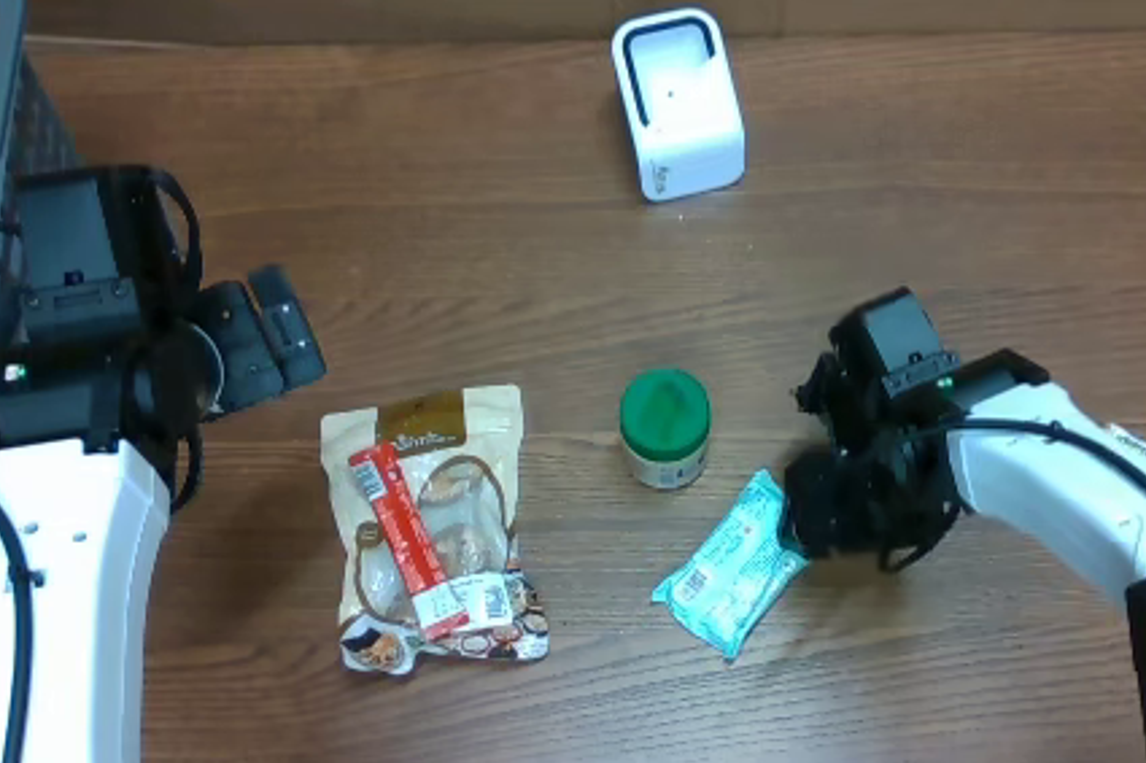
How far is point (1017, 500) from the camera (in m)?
0.608
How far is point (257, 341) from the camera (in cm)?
67.2
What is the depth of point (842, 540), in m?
0.809
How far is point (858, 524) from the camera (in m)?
0.812
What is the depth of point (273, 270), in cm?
69.3
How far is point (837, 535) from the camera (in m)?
0.809
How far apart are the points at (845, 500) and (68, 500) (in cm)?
48.6
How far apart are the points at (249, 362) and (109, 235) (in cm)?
14.3
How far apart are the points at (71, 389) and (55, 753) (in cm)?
14.8
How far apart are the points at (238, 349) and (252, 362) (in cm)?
1.0
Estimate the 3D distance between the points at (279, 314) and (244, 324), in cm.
2.6
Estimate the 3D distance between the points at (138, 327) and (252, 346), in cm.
15.9
